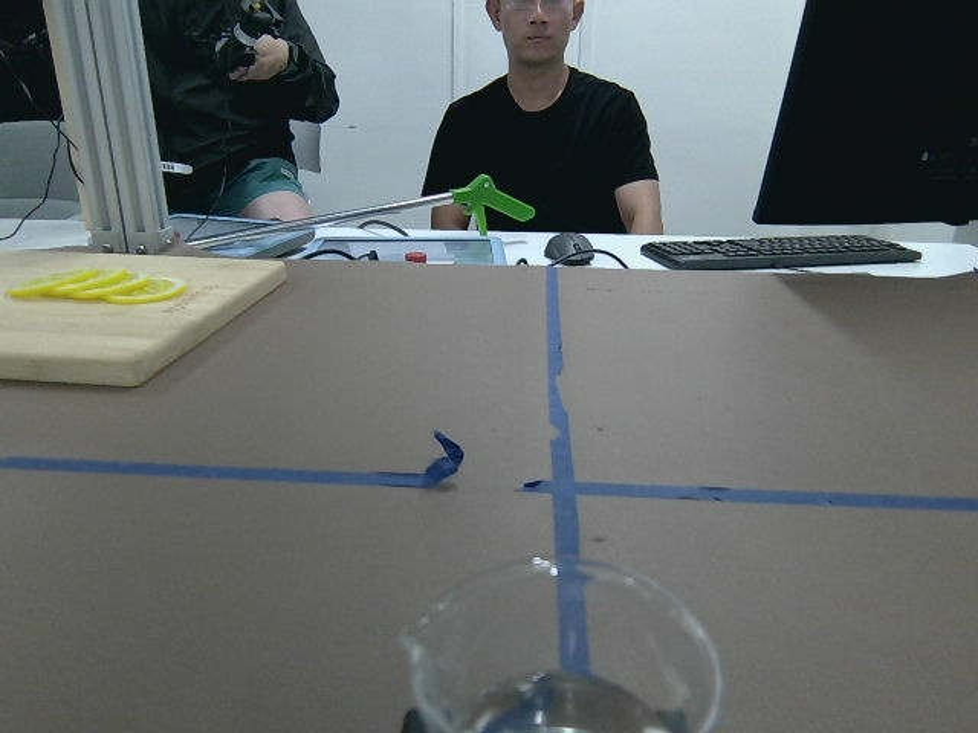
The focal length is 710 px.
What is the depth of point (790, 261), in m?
1.13
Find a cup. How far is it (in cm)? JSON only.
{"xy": [566, 645], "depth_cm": 21.3}
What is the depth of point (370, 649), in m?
0.22
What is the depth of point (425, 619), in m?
0.23
